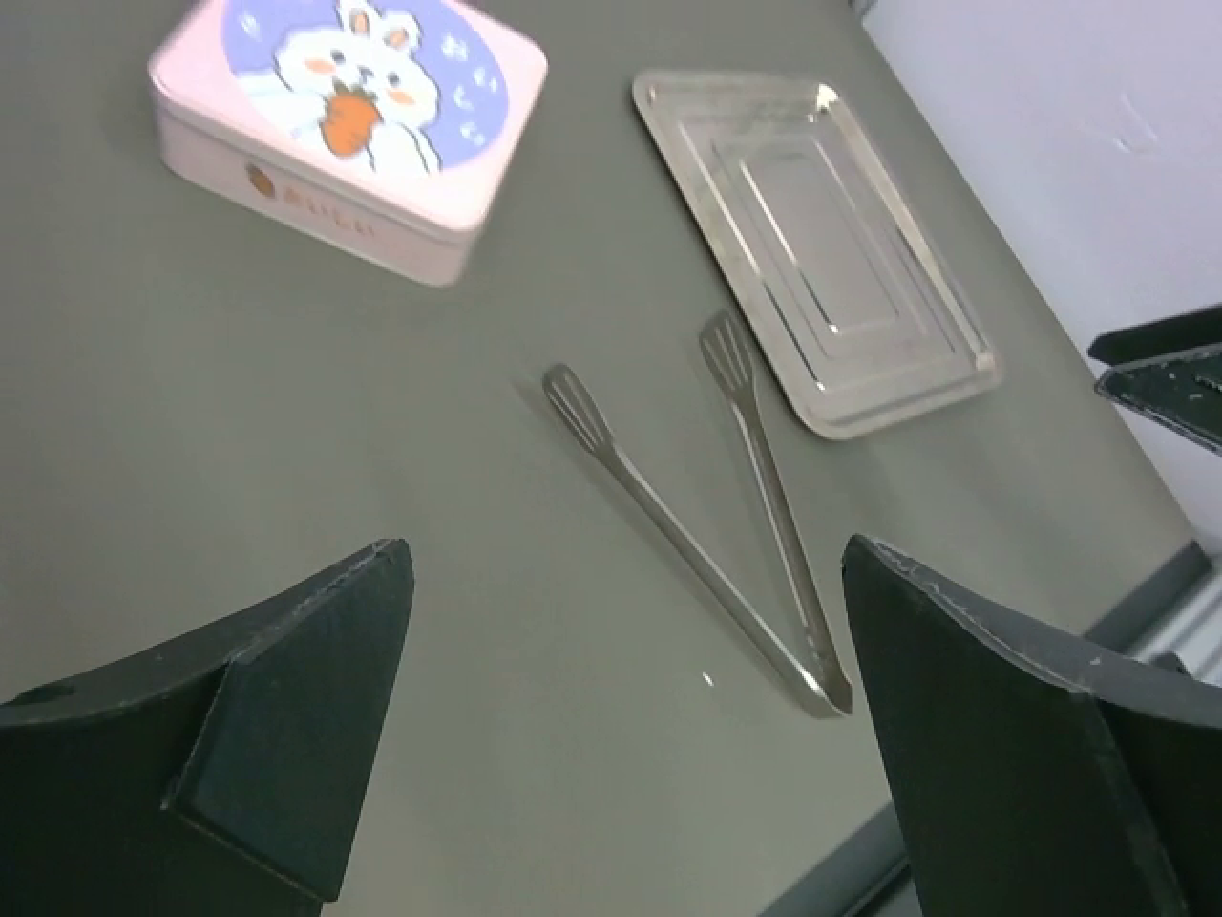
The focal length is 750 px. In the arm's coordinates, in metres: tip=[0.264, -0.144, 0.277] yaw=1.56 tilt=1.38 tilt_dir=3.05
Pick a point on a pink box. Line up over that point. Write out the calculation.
Pink box: pixel (363, 123)
Going straight down, the gripper lands at: (421, 730)
Error right in the image ≈ -0.084 m
Error up in the image ≈ 0.310 m
Image right, in the arm's axes = (cos(yaw), sin(yaw)) = (cos(1.56), sin(1.56)) = (0.011, 1.000)
Image up, in the arm's axes = (-sin(yaw), cos(yaw)) = (-1.000, 0.011)
Move = error right * image right + error up * image up = -0.084 * (0.011, 1.000) + 0.310 * (-1.000, 0.011) = (-0.311, -0.081) m
New position = tip + move = (0.264, -0.144) + (-0.311, -0.081) = (-0.047, -0.225) m
Length of the move = sqrt((-0.311)^2 + (-0.081)^2) = 0.321 m
Lined up to begin with (within 0.02 m)? 0.321 >= 0.02, so no
